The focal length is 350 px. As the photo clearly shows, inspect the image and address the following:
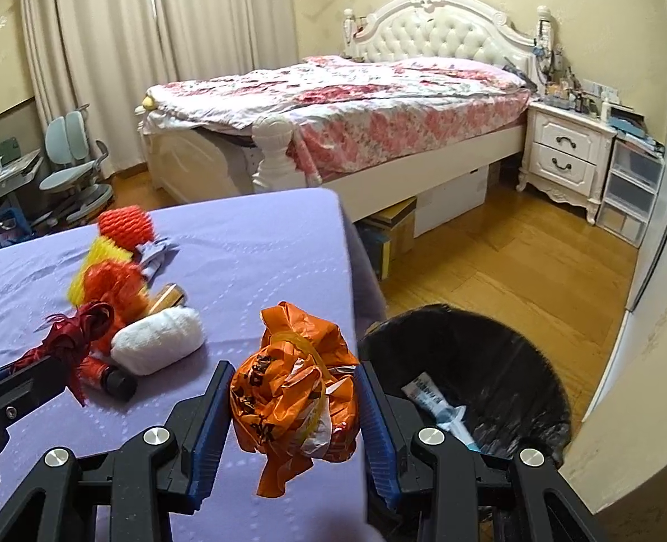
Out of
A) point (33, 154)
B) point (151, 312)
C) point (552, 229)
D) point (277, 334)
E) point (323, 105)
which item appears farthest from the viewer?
point (33, 154)

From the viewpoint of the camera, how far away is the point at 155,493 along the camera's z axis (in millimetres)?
53

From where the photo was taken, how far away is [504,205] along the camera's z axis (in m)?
1.67

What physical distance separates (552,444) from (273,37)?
354.6cm

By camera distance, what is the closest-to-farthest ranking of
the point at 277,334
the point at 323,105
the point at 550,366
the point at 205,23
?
the point at 277,334, the point at 550,366, the point at 323,105, the point at 205,23

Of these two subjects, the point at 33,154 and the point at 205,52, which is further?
the point at 205,52

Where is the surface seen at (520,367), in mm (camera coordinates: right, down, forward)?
(242, 119, 383)

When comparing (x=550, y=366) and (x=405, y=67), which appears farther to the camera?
(x=405, y=67)

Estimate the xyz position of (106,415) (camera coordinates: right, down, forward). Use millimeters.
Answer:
(-158, 101, 188)

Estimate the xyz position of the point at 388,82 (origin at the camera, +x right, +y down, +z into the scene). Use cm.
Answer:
(22.7, -72.4, 118.0)

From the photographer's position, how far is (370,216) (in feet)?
3.83

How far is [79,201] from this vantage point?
6.568ft

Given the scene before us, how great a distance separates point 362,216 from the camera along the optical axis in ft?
3.62

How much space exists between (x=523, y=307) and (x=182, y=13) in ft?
10.39

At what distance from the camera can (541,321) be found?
1.02 metres

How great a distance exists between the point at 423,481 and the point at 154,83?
3.13 meters

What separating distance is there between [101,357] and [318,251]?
0.701 feet

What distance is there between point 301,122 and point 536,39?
186.0 cm

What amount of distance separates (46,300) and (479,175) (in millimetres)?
1701

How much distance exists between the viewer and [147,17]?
1.95 metres

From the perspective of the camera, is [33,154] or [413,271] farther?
[33,154]

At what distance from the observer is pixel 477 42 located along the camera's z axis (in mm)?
1827

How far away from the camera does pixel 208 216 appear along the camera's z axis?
0.42 m
